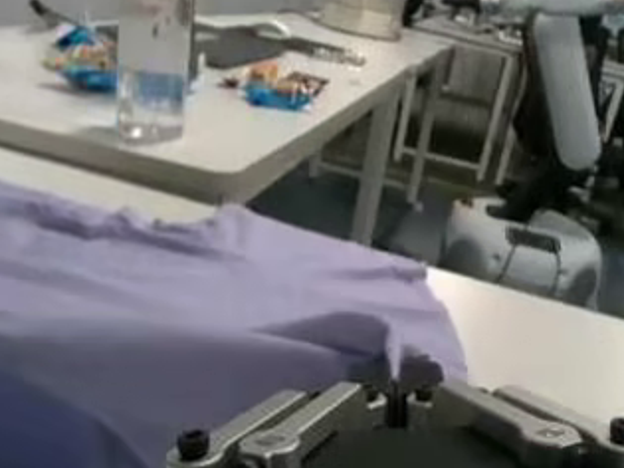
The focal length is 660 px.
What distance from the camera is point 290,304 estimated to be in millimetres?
433

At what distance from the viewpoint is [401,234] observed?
2746mm

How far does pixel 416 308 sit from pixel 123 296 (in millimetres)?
185

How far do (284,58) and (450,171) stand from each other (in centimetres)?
249.6

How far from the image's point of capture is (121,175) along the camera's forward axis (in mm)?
672

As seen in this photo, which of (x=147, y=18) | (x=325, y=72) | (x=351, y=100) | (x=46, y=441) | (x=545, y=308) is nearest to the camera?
(x=46, y=441)

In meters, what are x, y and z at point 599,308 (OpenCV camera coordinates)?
(1.072, 0.276, 2.318)

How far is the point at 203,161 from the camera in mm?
672

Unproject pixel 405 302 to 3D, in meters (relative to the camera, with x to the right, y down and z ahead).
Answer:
(0.065, 0.047, 0.448)

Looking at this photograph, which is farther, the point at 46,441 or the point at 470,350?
the point at 470,350

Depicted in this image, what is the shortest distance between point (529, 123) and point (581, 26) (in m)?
0.846

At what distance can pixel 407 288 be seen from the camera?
1.548ft

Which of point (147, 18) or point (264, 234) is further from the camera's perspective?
point (147, 18)

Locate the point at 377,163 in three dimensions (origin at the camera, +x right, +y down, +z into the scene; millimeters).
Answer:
(184, -191, 1810)

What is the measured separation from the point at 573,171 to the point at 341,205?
3.752 ft

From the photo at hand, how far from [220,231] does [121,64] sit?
0.885 feet

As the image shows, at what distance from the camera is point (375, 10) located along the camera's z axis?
2.127 metres

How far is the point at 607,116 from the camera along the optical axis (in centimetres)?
325.2

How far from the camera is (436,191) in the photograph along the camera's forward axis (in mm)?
3378

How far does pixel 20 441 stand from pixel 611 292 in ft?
8.397

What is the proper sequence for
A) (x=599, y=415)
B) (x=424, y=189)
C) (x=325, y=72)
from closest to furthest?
(x=599, y=415) → (x=325, y=72) → (x=424, y=189)

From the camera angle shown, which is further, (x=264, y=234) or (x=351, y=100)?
(x=351, y=100)

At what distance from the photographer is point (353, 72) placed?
1397mm
